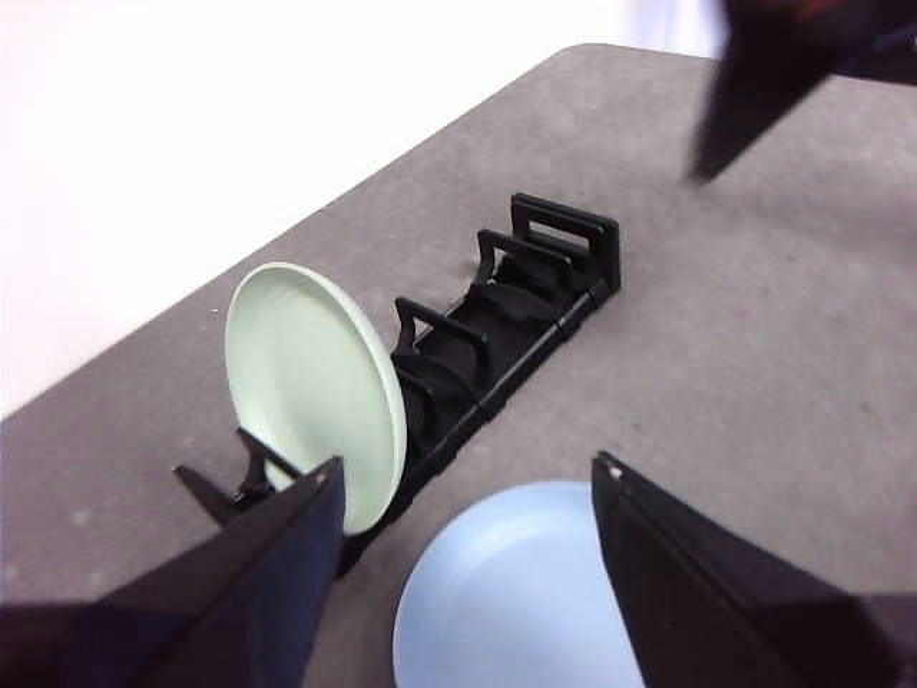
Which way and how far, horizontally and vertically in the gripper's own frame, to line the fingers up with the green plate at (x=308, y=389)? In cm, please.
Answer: Left by 12.0 centimetres; down by 13.0 centimetres.
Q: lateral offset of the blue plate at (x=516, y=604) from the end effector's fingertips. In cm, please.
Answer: Right by 3.1 centimetres.
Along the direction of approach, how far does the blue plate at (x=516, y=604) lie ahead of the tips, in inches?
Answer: 8.9 inches.
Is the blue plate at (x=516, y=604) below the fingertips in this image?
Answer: Yes.
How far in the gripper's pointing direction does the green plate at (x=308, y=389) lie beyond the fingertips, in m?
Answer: 0.330 metres.
